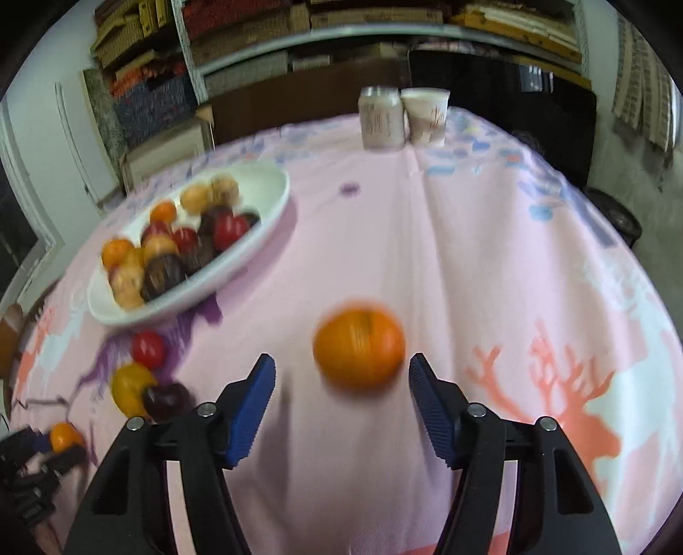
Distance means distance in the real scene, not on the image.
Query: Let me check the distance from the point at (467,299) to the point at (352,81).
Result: 1.076 metres
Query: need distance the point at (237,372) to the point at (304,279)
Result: 0.082 metres
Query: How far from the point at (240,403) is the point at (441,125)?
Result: 0.406 metres
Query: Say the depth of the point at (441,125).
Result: 0.310 metres
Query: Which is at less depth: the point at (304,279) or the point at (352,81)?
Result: The point at (304,279)
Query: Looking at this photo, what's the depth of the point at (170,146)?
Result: 0.924 metres
